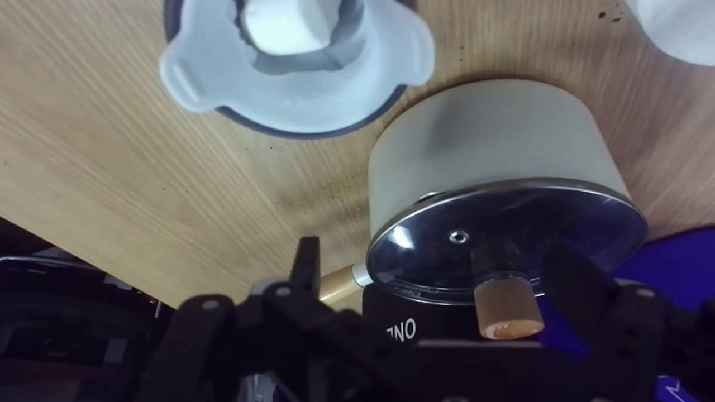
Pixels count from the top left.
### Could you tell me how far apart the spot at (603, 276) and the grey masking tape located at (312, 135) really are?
121 millimeters

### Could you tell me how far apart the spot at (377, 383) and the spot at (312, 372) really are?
25 millimeters

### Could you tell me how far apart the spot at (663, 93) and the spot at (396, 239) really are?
199 millimeters

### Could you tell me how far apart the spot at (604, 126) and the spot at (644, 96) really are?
31 millimeters

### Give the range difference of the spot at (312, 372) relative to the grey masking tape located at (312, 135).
-82 millimeters

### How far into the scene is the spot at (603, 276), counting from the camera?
128 millimeters

